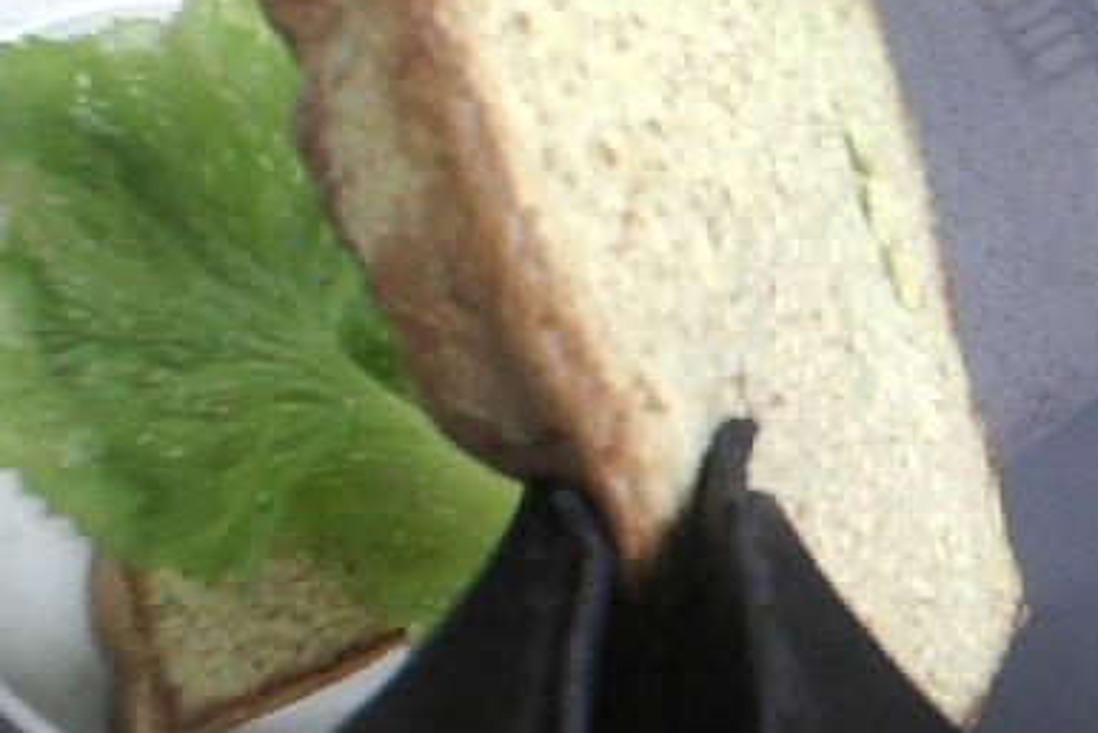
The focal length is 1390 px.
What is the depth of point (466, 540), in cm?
27.6
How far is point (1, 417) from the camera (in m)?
0.261
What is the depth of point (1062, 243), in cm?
58.5
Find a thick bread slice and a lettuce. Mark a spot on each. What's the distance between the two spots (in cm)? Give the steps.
Thick bread slice: at (209, 657), depth ≈ 25.1 cm
Lettuce: at (178, 357), depth ≈ 26.7 cm
Offset across the image ≈ 5.4 cm
Depth offset = 26.7 − 25.1 = 1.6 cm
Total distance = √(offset across the image² + depth offset²) = √(5.4² + 1.6²) = 5.6 cm
